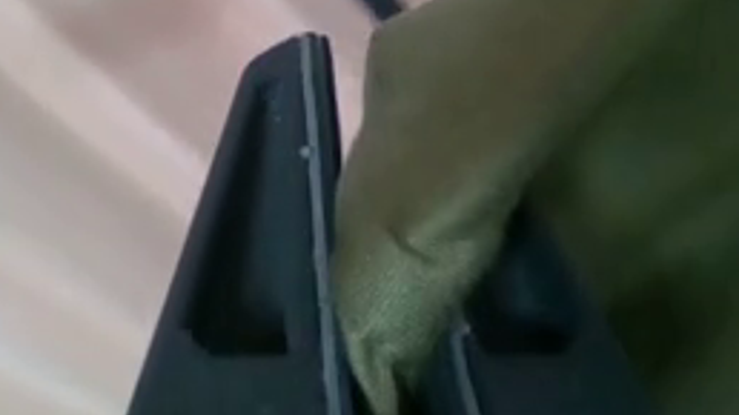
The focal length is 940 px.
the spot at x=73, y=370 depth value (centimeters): 110
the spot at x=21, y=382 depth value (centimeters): 110
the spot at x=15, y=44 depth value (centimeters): 76
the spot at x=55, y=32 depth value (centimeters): 75
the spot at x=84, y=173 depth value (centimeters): 87
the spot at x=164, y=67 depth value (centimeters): 80
